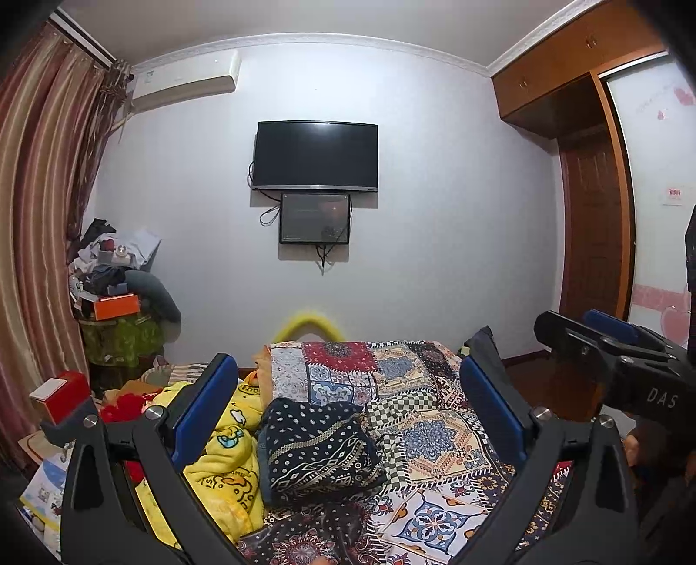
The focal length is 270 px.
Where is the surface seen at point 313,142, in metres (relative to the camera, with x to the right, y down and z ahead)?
(-0.203, -0.807, 1.404)

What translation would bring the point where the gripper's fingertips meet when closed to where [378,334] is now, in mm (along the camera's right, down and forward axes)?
(193, 309, 1550)

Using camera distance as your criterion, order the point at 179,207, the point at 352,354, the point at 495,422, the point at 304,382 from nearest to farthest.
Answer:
the point at 495,422 < the point at 304,382 < the point at 352,354 < the point at 179,207

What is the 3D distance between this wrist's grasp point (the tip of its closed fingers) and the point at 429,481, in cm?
44.0

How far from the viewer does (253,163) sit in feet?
4.501

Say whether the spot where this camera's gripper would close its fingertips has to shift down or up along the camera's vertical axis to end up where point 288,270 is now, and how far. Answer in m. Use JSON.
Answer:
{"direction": "up", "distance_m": 0.096}

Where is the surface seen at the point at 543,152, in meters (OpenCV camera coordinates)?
(1.758, -1.153, 1.715)

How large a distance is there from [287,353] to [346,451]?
42.3cm

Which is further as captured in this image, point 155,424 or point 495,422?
point 495,422

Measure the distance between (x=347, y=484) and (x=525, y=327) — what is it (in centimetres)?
215.4

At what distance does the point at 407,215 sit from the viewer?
160.7cm

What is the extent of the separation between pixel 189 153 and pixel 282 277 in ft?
3.417

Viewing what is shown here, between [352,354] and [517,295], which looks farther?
[517,295]

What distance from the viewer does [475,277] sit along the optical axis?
173.3 cm

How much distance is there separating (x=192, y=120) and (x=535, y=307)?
118.48 inches

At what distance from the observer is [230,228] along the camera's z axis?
57.82 inches

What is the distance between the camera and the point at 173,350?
4.902 feet

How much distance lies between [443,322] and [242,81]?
2.165m

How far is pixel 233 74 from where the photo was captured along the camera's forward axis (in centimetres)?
122.7

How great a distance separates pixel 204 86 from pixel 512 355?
122.85 inches

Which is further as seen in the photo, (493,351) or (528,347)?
(528,347)

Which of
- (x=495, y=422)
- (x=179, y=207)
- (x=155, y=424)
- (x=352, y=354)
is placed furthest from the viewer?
(x=179, y=207)

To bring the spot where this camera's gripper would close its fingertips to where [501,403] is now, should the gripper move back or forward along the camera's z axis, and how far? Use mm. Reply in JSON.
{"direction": "back", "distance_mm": 45}

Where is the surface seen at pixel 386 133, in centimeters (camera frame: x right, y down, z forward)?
(24.6, -94.7, 152.0)

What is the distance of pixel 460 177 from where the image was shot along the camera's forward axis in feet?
5.341

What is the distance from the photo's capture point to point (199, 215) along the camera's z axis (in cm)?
142.5

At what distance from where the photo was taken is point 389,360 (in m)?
0.868
